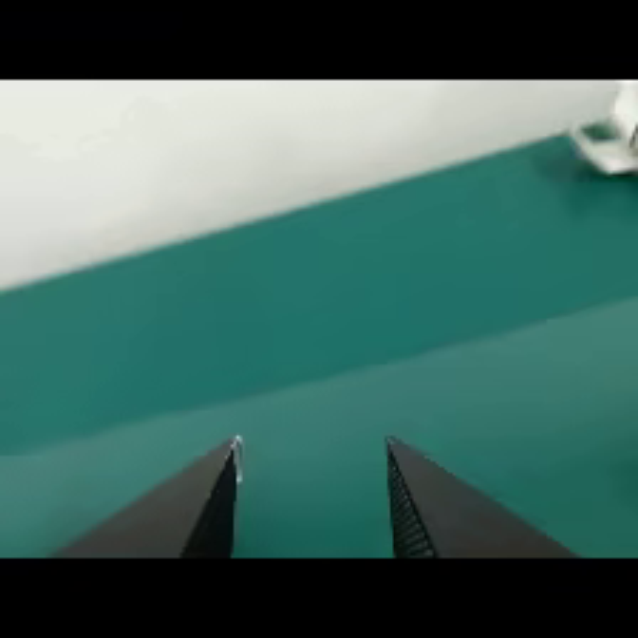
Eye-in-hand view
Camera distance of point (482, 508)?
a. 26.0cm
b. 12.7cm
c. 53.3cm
b. 12.7cm
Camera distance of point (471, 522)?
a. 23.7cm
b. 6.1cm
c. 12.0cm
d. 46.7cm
c. 12.0cm
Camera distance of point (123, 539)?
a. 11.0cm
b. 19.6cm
a. 11.0cm
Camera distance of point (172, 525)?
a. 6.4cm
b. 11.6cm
b. 11.6cm
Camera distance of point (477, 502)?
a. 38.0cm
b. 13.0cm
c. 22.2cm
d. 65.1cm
b. 13.0cm
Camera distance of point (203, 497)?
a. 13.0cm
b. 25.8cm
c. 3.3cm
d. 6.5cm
a. 13.0cm
